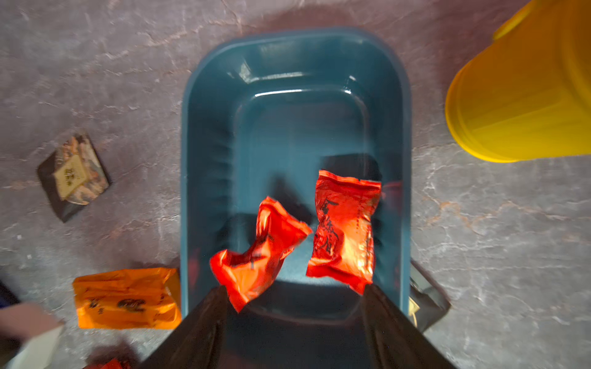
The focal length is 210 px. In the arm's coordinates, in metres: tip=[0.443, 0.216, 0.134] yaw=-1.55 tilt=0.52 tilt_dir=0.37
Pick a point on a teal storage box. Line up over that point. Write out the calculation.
Teal storage box: pixel (186, 159)
Spot straight below the gripper: (311, 244)
Offset right in the image ≈ -0.093 m
Offset up in the image ≈ 0.067 m
Image right, in the arm's axes = (cos(yaw), sin(yaw)) = (cos(-1.55), sin(-1.55)) = (0.021, -1.000)
Image up, in the arm's axes = (-sin(yaw), cos(yaw)) = (1.000, 0.021)
Move = offset right × image right + offset up × image up = -0.093 × (0.021, -1.000) + 0.067 × (1.000, 0.021) = (0.065, 0.094) m
New position = tip + move = (0.443, 0.216) + (0.065, 0.094) = (0.508, 0.310) m
Length of the move = √(0.065² + 0.094²) = 0.114 m
Lined up to begin with (within 0.02 m)? 0.114 ≥ 0.02, so no
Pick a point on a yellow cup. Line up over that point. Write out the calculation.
Yellow cup: pixel (524, 95)
Spot straight below the gripper: (311, 244)
Offset right in the image ≈ 0.123 m
Offset up in the image ≈ 0.095 m
Image right, in the arm's axes = (cos(yaw), sin(yaw)) = (cos(-1.55), sin(-1.55)) = (0.021, -1.000)
Image up, in the arm's axes = (-sin(yaw), cos(yaw)) = (1.000, 0.021)
Move = offset right × image right + offset up × image up = 0.123 × (0.021, -1.000) + 0.095 × (1.000, 0.021) = (0.098, -0.121) m
New position = tip + move = (0.443, 0.216) + (0.098, -0.121) = (0.541, 0.095) m
Length of the move = √(0.098² + (-0.121)²) = 0.156 m
Lined up to begin with (within 0.02 m)? 0.156 ≥ 0.02, so no
